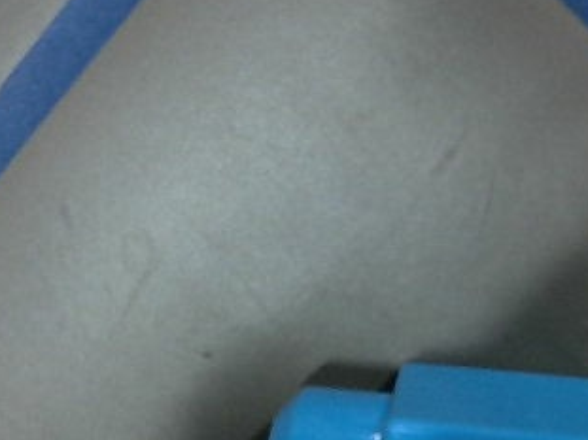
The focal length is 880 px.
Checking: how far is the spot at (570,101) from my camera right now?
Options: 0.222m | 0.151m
0.151m
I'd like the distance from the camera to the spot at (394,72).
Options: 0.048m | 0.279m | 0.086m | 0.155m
0.155m
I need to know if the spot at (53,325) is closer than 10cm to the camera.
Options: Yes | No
No
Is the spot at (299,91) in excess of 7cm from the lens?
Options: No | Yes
Yes
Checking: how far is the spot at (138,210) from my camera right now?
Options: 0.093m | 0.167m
0.167m
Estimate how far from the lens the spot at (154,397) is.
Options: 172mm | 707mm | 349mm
172mm
